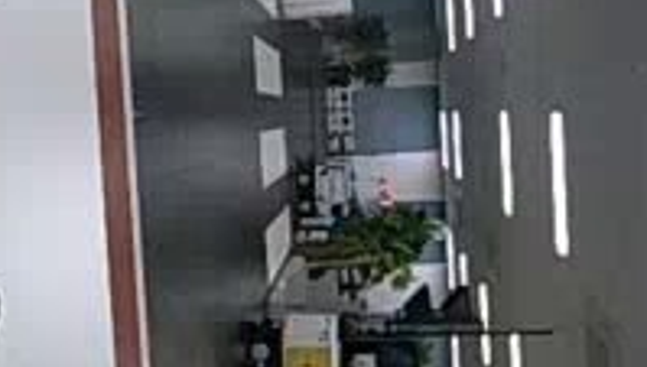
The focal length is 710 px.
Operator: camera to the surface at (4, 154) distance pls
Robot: ~1.5 ft
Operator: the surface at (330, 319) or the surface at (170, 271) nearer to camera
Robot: The surface at (170, 271)
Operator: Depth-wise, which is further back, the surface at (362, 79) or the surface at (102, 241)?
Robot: The surface at (362, 79)
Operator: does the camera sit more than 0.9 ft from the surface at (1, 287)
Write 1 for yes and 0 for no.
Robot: 1
